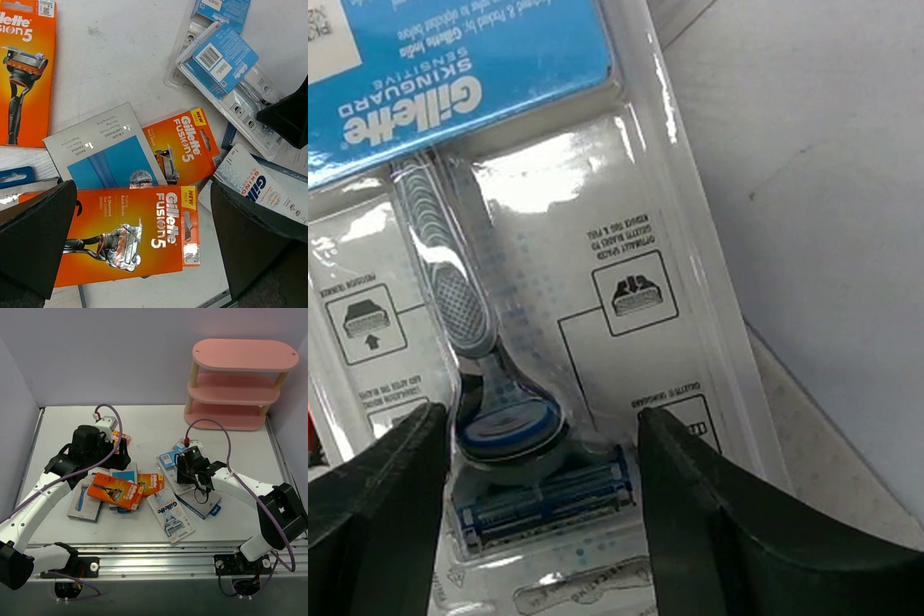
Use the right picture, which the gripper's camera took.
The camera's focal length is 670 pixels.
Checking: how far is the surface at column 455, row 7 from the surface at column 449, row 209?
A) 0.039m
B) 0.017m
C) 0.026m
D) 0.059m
A) 0.039m
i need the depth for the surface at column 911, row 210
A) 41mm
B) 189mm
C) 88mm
B) 189mm
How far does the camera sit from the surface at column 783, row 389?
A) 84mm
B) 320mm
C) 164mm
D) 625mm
C) 164mm
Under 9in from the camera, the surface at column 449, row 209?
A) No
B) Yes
B) Yes
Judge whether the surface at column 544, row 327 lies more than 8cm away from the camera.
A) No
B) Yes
B) Yes
